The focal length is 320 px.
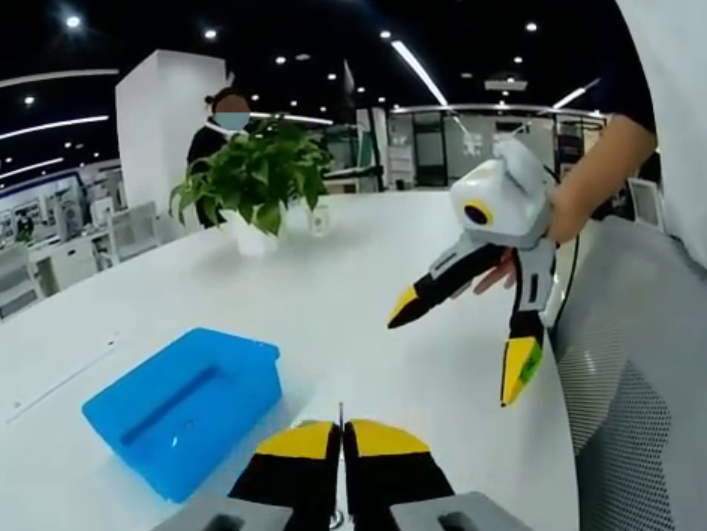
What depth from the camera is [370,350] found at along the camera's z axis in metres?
0.349

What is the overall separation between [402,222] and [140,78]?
3534mm

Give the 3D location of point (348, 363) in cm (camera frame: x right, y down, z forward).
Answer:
(-0.5, 10.5, 32.9)

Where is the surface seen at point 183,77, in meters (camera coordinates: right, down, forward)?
(-1.859, -2.132, 2.699)

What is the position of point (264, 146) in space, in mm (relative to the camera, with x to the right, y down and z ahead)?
(-208, -284, 693)

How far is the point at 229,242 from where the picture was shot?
3.184 feet

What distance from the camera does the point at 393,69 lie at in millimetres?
4481

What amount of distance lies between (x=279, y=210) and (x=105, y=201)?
3268 mm

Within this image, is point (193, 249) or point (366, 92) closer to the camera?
point (193, 249)

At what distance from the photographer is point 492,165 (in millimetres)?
236

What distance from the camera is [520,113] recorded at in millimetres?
4782

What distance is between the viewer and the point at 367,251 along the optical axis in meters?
0.723

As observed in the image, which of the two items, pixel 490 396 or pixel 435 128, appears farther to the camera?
pixel 435 128

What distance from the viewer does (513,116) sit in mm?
4841

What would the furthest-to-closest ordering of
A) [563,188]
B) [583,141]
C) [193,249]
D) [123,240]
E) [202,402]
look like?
[583,141]
[123,240]
[193,249]
[202,402]
[563,188]

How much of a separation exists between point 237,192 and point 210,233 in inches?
23.97

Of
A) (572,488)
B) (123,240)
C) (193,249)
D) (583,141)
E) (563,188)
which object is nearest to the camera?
(572,488)

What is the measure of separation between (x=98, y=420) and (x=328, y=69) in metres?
5.203

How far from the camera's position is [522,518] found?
13.3cm

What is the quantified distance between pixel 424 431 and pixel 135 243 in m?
2.765

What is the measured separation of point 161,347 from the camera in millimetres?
373

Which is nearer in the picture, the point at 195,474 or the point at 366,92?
the point at 195,474

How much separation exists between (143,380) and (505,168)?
1.235 ft
